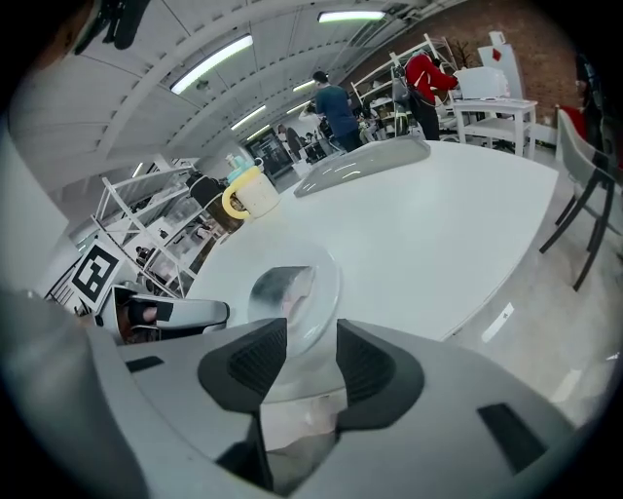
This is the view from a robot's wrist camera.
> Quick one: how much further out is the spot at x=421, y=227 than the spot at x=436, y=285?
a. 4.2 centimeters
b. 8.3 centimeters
a. 4.2 centimeters
